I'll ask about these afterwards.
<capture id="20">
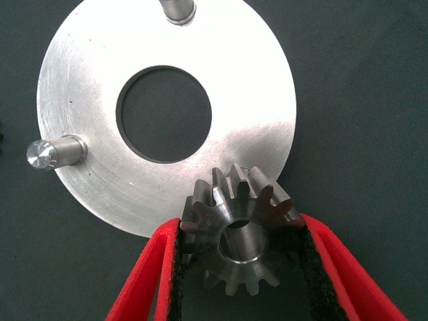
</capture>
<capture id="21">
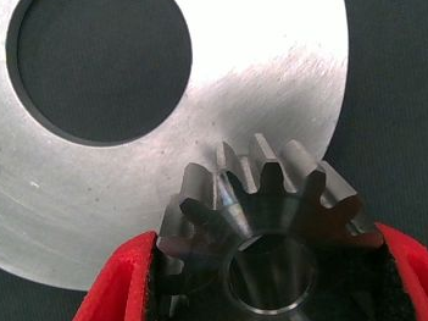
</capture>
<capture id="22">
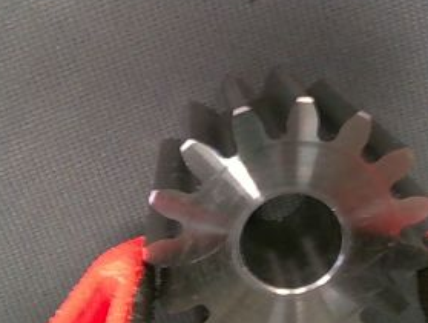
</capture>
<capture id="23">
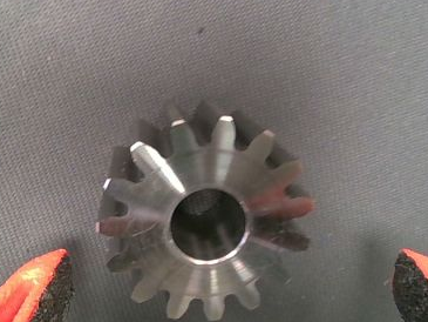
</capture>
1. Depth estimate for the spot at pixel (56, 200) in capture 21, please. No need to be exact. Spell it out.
fourteen centimetres
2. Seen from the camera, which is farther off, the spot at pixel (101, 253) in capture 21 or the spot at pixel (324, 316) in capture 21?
the spot at pixel (101, 253) in capture 21
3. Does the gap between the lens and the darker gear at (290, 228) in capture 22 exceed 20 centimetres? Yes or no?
no
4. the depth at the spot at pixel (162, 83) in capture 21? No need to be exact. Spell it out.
fourteen centimetres
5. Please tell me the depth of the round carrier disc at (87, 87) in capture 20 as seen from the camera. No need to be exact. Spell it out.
fourteen centimetres
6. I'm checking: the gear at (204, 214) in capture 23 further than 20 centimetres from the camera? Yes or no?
no
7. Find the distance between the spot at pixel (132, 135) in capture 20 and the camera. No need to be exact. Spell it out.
fifteen centimetres
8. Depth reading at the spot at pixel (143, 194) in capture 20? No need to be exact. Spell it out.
fourteen centimetres
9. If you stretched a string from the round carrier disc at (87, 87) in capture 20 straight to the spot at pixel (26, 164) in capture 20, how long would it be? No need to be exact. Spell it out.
six centimetres
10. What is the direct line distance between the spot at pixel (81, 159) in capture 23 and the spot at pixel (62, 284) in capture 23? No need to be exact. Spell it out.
three centimetres
